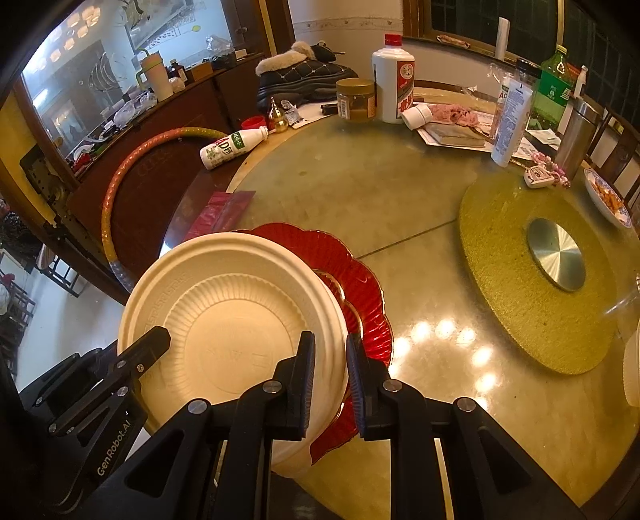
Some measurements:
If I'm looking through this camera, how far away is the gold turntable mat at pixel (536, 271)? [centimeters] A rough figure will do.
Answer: The depth is 23cm.
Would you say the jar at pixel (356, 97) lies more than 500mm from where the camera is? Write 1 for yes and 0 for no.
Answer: 0
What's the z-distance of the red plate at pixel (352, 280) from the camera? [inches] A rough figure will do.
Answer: That's 7in.
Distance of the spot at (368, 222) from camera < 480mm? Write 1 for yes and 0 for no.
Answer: 1
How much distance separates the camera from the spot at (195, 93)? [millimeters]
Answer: The spot at (195, 93) sits about 808mm away.
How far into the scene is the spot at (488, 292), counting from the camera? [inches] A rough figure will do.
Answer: 9in.
